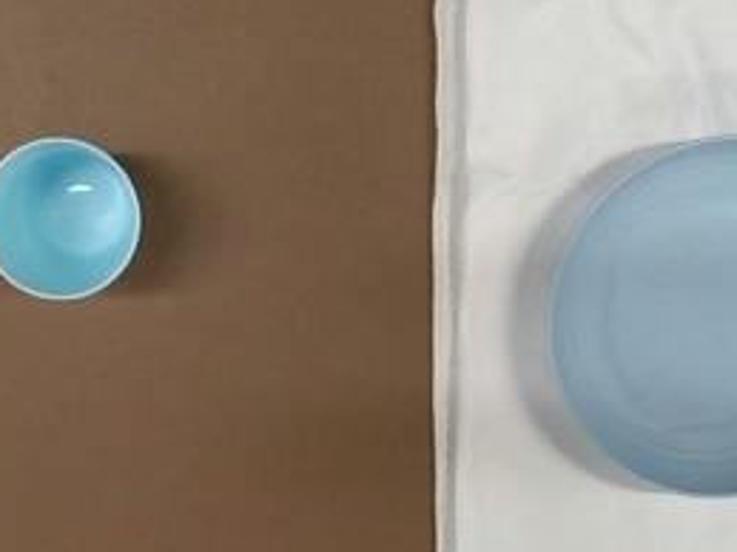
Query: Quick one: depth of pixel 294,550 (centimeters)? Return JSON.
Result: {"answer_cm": 62.7}
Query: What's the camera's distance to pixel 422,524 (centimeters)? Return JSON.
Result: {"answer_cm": 63.5}
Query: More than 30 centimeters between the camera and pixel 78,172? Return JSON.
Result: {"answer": true}
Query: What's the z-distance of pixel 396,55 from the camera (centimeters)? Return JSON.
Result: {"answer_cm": 60.4}
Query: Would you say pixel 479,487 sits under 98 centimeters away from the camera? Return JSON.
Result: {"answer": true}
